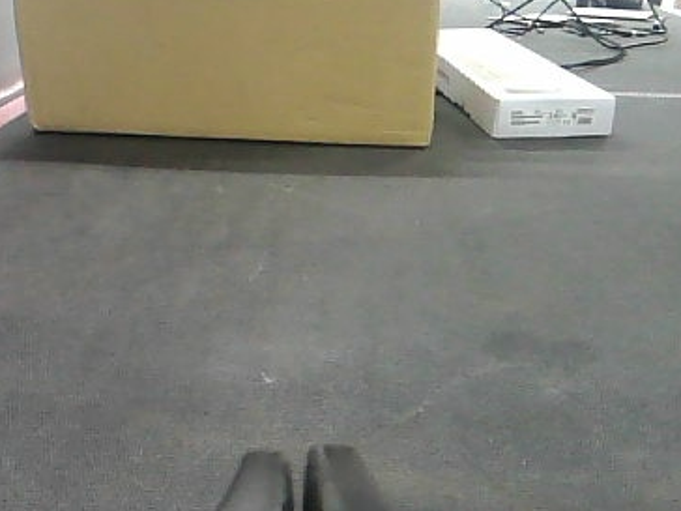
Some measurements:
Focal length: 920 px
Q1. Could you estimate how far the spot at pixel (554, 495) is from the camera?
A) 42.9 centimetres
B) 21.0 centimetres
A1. A

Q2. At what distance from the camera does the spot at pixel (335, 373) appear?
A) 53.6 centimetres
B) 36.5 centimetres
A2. A

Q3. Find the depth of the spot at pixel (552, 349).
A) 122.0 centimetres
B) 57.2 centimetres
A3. B

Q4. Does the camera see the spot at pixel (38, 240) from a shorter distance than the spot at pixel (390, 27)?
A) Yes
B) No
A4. A

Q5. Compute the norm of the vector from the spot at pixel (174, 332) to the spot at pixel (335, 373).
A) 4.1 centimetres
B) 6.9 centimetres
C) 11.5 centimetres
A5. C

